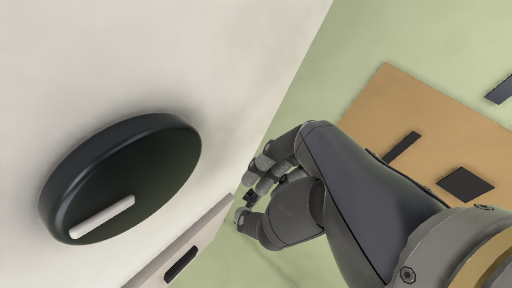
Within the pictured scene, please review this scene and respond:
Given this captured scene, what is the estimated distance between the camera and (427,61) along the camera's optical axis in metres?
0.796

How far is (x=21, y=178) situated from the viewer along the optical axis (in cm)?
8.0

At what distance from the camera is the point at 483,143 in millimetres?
793

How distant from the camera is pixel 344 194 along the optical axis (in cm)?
8.0

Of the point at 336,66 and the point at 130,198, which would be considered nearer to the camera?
the point at 130,198

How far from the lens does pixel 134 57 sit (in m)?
0.085

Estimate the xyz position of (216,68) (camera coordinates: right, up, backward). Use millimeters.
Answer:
(-25, 48, -131)

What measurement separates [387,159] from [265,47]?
1.054 meters

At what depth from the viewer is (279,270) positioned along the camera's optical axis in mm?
1934

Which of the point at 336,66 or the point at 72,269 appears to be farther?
the point at 336,66

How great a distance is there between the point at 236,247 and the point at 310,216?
6.853ft

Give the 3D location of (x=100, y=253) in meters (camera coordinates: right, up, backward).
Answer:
(-0.121, -0.085, -0.161)

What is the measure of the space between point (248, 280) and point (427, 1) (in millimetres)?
2100

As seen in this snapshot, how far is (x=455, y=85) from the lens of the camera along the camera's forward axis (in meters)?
0.780

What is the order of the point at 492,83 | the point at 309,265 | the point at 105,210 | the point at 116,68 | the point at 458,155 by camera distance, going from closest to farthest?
the point at 116,68 < the point at 105,210 < the point at 492,83 < the point at 458,155 < the point at 309,265

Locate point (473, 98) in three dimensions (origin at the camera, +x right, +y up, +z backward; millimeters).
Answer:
(808, 169, -767)

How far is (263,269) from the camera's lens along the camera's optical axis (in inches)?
74.47

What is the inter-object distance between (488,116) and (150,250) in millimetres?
1137

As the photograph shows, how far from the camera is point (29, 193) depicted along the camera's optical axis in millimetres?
86

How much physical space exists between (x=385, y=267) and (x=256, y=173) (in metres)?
0.135

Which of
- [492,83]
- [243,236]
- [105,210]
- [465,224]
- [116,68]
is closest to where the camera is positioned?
[465,224]

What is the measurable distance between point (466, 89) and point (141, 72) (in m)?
1.087

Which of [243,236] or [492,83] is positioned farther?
[243,236]
